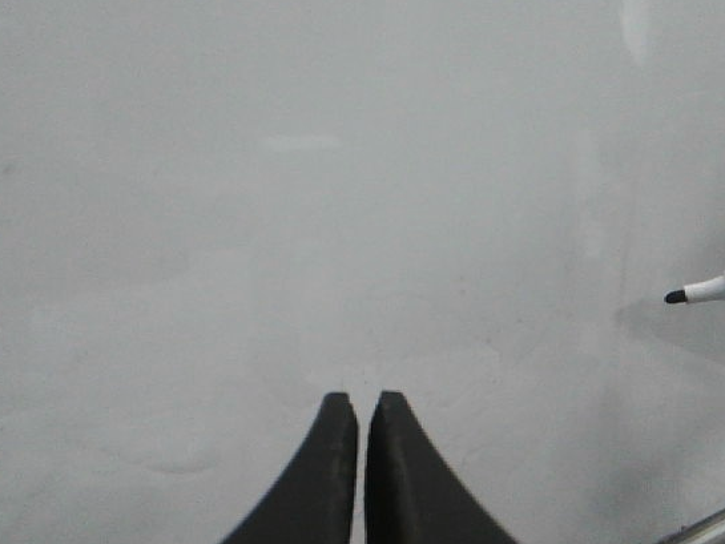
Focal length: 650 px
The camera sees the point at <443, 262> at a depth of 21.5 centimeters.
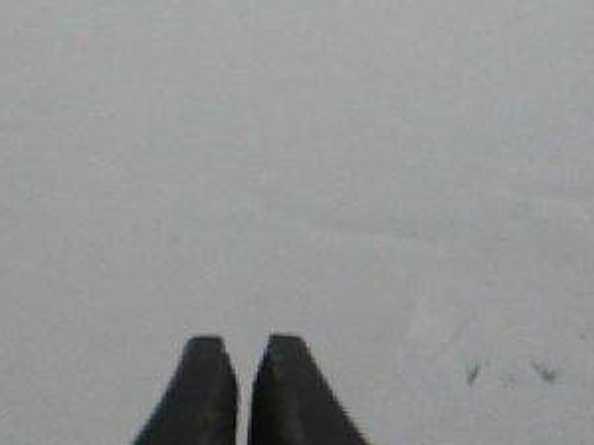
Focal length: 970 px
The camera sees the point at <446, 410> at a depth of 25.7 centimeters.
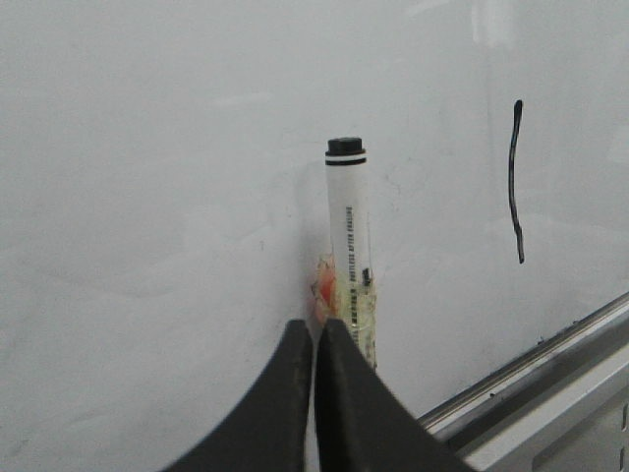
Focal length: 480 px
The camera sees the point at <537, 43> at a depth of 25.1 centimeters.
